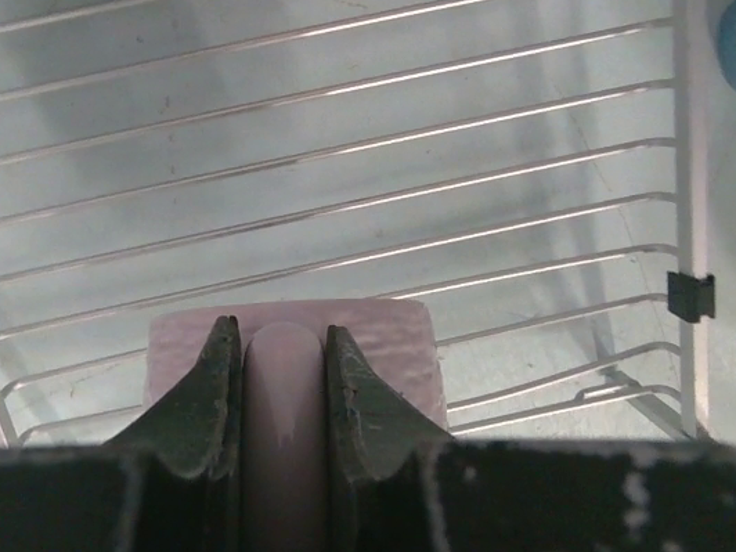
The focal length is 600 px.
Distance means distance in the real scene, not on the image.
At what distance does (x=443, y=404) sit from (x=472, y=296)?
6.14 inches

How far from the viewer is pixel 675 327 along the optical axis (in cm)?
35.0

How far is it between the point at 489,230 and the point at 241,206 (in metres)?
0.127

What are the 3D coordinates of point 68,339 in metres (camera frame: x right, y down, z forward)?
(-0.154, 0.033, 0.291)

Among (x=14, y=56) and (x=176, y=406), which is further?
(x=14, y=56)

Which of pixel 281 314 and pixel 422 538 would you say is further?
pixel 281 314

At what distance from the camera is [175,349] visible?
161 millimetres

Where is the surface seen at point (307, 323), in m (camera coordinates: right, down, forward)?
(-0.015, 0.012, 0.148)

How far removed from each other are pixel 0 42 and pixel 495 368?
29.4 centimetres

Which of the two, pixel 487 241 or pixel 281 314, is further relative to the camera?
pixel 487 241

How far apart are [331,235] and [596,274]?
14.5 cm

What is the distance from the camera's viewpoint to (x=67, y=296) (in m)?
0.284

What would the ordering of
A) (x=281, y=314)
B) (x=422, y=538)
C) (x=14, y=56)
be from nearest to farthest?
1. (x=422, y=538)
2. (x=281, y=314)
3. (x=14, y=56)

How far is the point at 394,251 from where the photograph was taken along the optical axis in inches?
12.09

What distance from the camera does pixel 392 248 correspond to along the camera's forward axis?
1.004 feet

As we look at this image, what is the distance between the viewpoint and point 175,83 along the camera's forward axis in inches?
10.36

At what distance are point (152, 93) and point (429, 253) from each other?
0.156 meters

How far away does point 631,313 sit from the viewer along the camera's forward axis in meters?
0.342

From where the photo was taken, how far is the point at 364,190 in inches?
11.60

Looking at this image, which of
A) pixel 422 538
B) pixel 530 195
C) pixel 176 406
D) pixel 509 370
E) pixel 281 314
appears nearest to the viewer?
pixel 422 538

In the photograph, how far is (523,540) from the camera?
32 mm

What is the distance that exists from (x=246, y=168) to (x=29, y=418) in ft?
0.583

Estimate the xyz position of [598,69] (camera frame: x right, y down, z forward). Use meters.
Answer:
(0.110, -0.100, 0.297)
